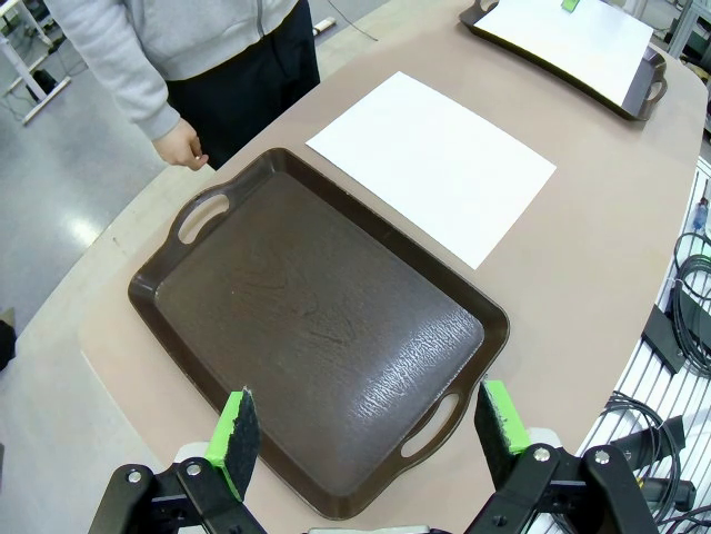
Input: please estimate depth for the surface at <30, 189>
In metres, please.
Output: Depth: 1.850 metres.
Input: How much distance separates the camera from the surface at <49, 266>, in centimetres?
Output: 161.4 centimetres.
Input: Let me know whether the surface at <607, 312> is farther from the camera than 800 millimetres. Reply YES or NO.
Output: NO
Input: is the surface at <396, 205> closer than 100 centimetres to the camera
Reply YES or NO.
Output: YES
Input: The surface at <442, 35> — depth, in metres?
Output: Roughly 0.643 metres.
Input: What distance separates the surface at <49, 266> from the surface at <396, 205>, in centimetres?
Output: That's roughly 194.7 centimetres.
